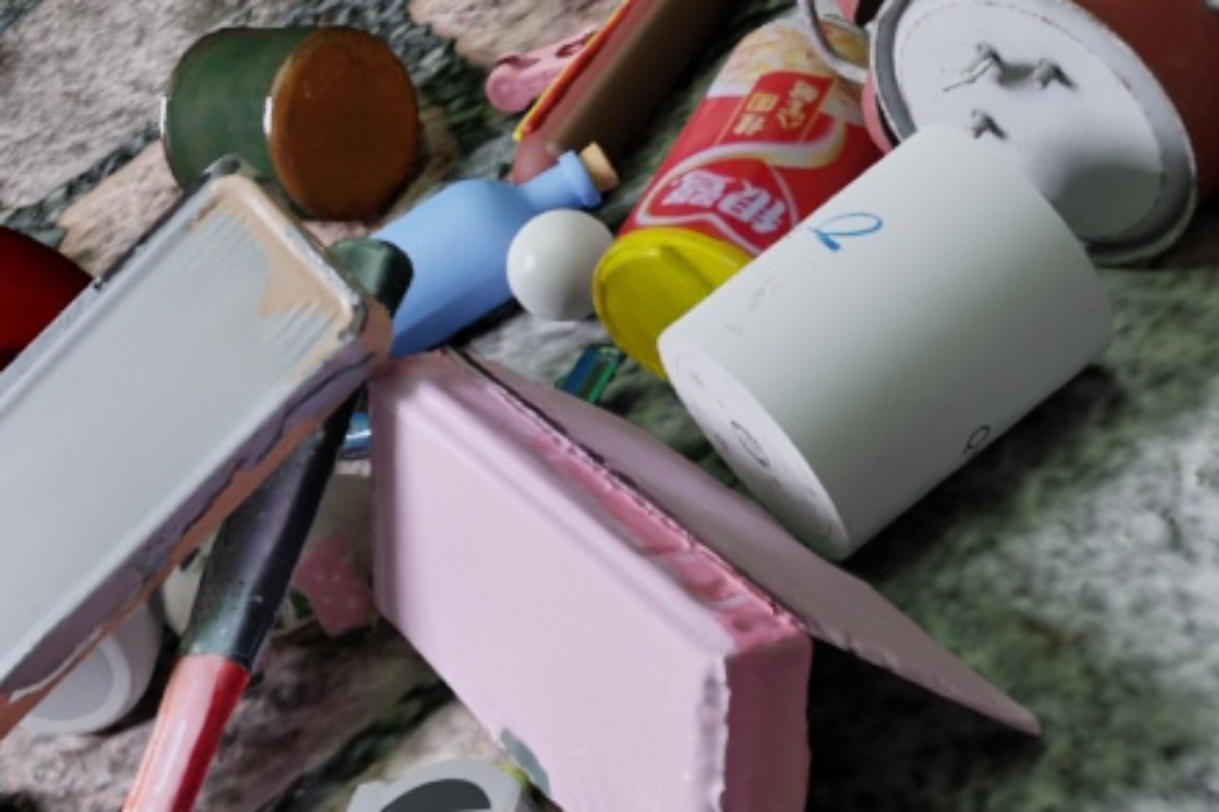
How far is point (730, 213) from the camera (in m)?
0.81
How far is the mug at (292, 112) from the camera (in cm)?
109.4
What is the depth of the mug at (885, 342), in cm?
74.8
